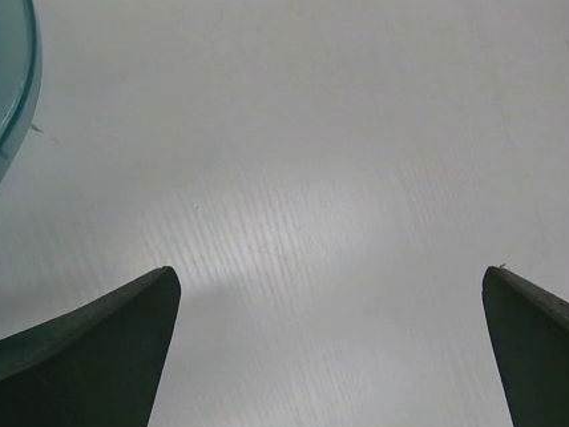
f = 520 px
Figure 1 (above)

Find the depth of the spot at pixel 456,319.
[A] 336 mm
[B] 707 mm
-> A
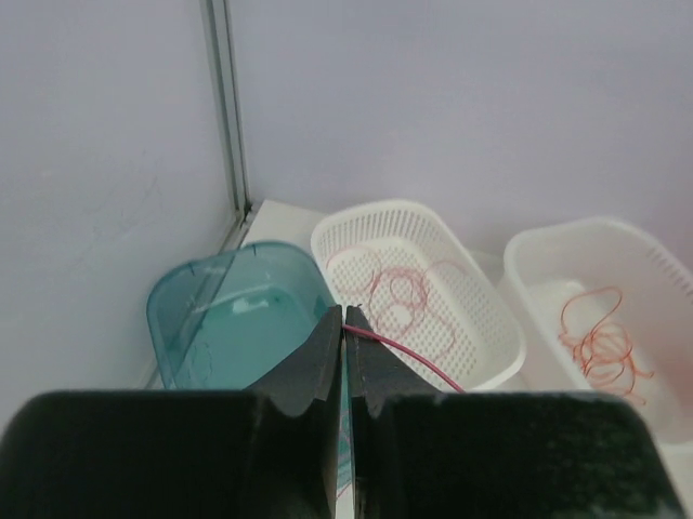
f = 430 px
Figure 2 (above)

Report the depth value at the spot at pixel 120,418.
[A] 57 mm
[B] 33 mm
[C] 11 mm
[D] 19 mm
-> B
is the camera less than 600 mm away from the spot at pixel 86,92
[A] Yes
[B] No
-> A
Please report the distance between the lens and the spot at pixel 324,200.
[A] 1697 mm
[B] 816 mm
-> B
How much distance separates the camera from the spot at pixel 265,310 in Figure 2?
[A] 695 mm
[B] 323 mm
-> A
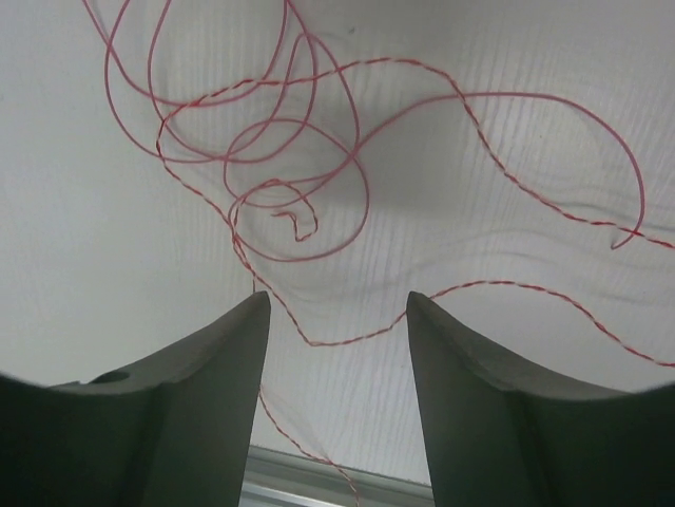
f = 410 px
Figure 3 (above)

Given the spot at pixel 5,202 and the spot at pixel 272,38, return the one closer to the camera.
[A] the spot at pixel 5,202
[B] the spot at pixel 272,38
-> B
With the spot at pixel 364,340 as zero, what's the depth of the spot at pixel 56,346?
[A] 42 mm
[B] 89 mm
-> A
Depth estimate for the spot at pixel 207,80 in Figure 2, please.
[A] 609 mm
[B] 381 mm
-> A
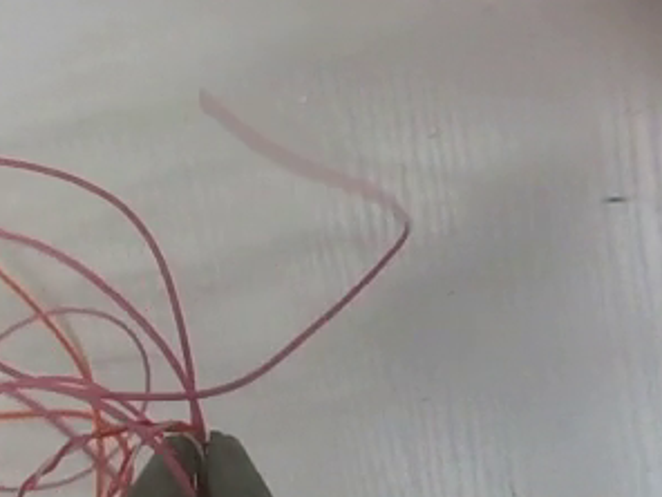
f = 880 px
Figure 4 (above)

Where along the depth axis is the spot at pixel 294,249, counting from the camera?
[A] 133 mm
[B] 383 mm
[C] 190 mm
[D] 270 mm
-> D
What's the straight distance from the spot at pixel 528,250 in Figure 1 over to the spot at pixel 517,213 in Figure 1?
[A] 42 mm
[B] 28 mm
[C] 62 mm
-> B
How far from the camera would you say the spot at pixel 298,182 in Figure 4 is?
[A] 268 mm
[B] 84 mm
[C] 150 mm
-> A
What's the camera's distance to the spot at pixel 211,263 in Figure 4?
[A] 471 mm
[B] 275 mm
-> B
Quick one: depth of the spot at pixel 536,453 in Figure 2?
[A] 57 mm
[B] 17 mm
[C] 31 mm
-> C
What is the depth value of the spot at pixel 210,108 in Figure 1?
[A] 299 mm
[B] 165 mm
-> A
